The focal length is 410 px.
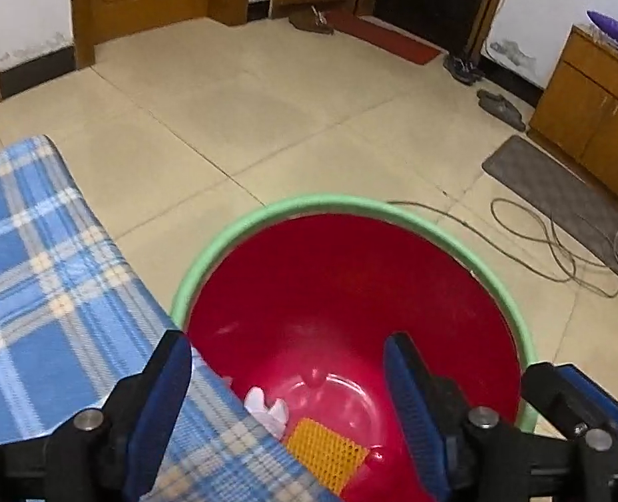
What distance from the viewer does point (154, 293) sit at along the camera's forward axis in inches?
33.28

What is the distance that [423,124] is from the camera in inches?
60.75

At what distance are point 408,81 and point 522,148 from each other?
0.630 metres

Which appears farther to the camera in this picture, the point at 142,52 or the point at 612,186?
the point at 142,52

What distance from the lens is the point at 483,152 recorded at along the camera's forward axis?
1.497 m

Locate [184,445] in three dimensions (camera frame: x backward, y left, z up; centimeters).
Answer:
(-16.9, 5.7, -9.1)

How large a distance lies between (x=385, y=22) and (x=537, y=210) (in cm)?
184.7

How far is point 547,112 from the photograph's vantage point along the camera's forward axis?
152.7 cm

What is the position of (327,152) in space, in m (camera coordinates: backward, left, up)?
(-1.294, -0.060, 0.316)

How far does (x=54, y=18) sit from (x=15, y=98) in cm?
35.7

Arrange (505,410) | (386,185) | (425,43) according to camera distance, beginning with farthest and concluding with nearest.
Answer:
(425,43) > (386,185) > (505,410)

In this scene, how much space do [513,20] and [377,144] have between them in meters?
1.362

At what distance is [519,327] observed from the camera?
10.08 inches

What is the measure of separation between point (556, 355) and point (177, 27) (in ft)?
7.108

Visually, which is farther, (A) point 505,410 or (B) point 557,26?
(B) point 557,26

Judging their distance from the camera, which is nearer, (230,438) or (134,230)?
(230,438)

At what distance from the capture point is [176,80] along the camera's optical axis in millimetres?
1463

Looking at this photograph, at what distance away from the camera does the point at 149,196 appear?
103.3 centimetres

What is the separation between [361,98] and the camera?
62.77 inches

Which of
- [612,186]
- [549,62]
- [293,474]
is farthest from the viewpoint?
[549,62]

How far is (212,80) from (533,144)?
56.80 inches

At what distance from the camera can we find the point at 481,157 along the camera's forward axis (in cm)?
146.1

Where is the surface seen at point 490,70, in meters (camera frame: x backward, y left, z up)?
(-2.083, -1.085, 1.049)
